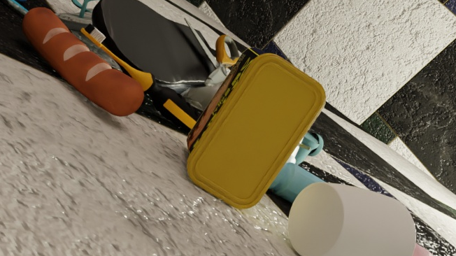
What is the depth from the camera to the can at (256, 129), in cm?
61.5
